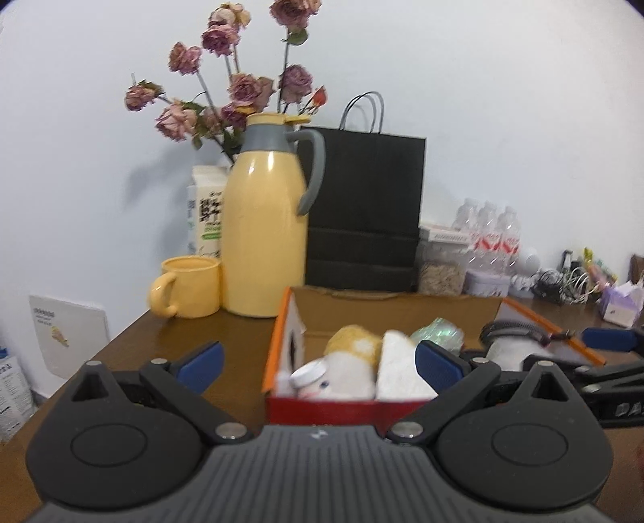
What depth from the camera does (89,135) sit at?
60.3cm

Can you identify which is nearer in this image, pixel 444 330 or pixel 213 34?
pixel 444 330

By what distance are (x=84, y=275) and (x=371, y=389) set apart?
0.887 metres

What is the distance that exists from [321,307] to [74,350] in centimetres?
94.1

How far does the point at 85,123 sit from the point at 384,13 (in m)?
0.875

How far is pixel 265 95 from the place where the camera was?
435mm

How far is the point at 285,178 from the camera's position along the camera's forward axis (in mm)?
420

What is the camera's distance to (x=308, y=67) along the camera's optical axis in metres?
0.587

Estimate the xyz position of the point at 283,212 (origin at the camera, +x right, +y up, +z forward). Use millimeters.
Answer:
(-52, 81, 424)

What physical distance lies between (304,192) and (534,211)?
2.165 ft

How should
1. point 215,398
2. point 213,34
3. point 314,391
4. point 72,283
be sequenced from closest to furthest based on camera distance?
1. point 314,391
2. point 215,398
3. point 213,34
4. point 72,283

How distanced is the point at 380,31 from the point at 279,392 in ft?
2.571

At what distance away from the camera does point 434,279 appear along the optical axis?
1.899 ft

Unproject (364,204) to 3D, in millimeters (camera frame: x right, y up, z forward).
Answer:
(84, 123, 564)

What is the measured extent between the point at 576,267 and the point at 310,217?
78.8 cm

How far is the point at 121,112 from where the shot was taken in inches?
23.43

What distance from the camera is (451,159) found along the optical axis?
2.108 ft

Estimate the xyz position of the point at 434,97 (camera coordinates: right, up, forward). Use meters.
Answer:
(0.275, 0.415, 0.604)

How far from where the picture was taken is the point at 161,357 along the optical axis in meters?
0.307

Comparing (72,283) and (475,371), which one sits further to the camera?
(72,283)

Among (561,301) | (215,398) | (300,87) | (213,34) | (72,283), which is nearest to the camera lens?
(215,398)

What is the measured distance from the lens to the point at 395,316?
1.305ft

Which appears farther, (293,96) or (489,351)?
(293,96)
